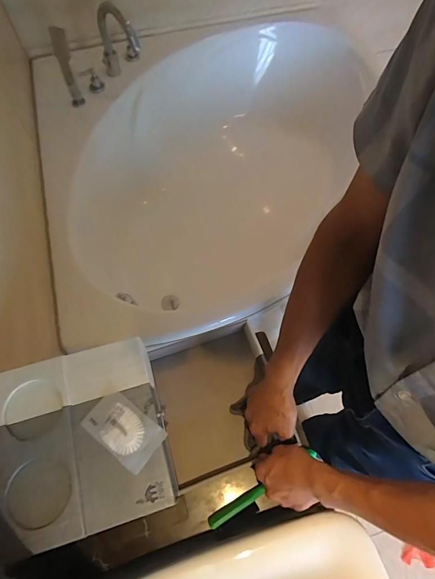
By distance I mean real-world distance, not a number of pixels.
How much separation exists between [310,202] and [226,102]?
74.1 centimetres

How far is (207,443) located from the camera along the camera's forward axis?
0.589 metres

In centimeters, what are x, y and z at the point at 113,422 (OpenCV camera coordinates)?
(-15.2, 19.5, 48.9)

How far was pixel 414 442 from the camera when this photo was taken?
36.0 centimetres

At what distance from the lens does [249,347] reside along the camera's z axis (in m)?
0.678

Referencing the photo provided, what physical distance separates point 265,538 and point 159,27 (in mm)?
1761

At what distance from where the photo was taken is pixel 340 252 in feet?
1.329

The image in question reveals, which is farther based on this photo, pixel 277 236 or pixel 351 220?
pixel 277 236

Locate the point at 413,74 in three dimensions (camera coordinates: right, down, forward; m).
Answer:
(0.132, -0.145, 0.232)

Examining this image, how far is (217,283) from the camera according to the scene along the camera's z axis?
1979 mm

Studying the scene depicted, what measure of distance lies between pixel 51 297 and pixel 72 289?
677 millimetres

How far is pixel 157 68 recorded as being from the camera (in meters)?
1.336

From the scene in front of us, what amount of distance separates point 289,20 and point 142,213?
1.044 meters

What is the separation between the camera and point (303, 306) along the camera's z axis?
450mm

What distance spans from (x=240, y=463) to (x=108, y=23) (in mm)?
1534

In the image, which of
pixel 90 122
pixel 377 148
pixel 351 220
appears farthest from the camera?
pixel 90 122

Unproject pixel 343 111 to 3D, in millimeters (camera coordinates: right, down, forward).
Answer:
(671, -950, 1826)

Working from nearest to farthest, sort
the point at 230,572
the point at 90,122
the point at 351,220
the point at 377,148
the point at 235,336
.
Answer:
the point at 377,148 < the point at 351,220 < the point at 230,572 < the point at 235,336 < the point at 90,122

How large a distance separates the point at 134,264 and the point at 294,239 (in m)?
0.988

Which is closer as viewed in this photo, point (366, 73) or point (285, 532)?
point (285, 532)

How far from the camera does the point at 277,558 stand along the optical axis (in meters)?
0.464

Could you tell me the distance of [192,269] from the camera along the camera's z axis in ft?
6.253

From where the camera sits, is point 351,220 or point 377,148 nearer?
point 377,148
